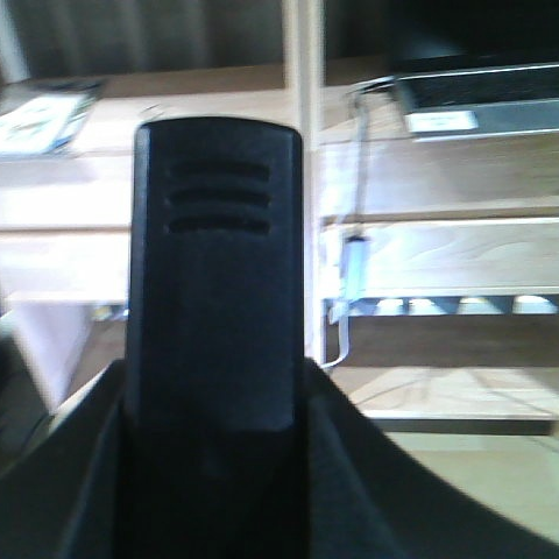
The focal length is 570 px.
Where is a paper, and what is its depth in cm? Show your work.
Location: (447, 121)
Edge pixels: (408, 123), (475, 119)
Span in the image = sqrt((475 - 408)^2 + (123 - 119)^2) = 67 px
Actual span: about 8.5 cm
Distance = focal length * actual span / span in the image = 570 * 8.5 / 67 = 72.3 cm
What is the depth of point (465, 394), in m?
1.157
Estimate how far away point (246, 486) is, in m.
0.100
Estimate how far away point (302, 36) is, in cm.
66.9
